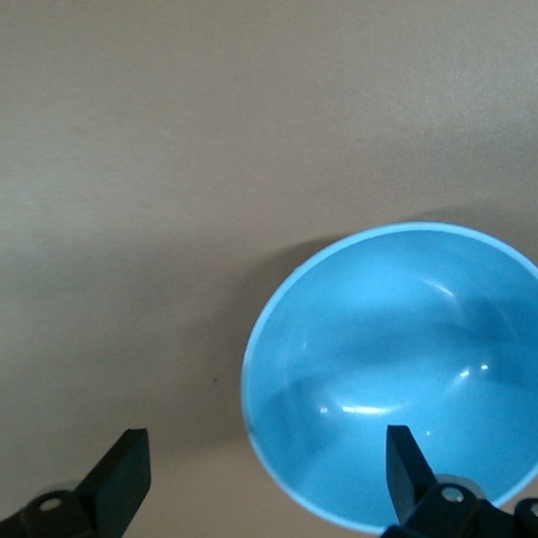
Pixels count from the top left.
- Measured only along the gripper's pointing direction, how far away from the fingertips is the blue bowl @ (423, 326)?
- The approach-axis offset between the TCP and the blue bowl @ (423, 326) is 4.9 cm.
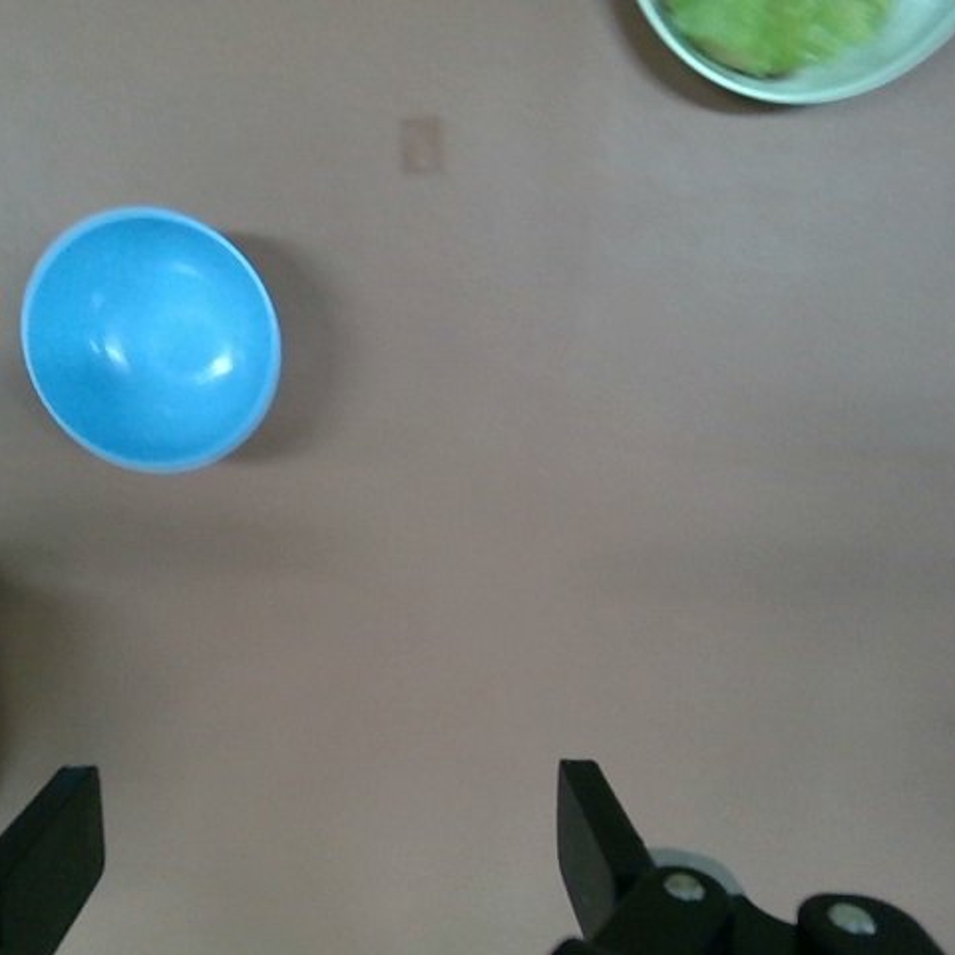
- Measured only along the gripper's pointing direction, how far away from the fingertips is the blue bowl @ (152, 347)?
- The approach-axis offset between the TCP and the blue bowl @ (152, 347) is 29.0 cm.
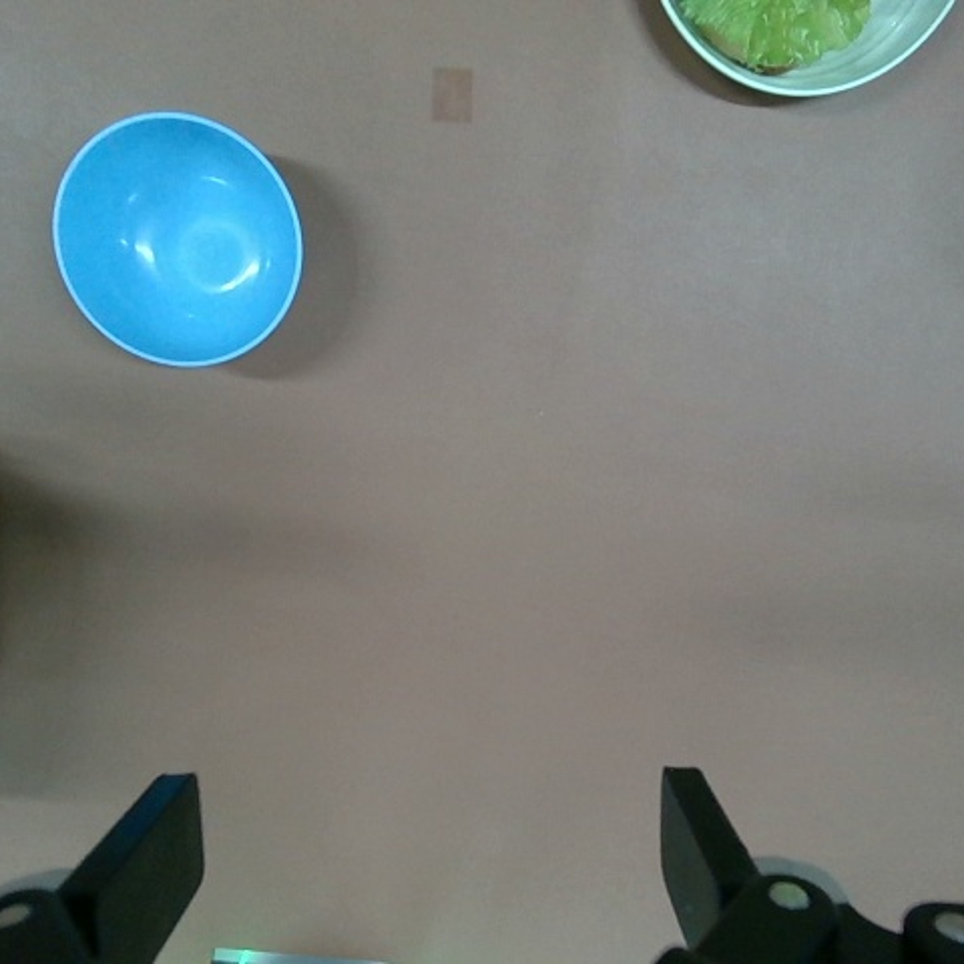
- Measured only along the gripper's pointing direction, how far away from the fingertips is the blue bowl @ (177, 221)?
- The approach-axis offset between the TCP and the blue bowl @ (177, 221) is 31.5 cm.
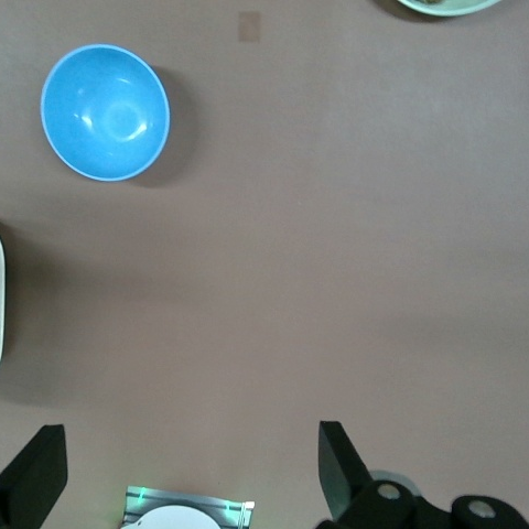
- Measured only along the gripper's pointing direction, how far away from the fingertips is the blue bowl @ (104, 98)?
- The approach-axis offset between the TCP and the blue bowl @ (104, 98) is 33.1 cm.
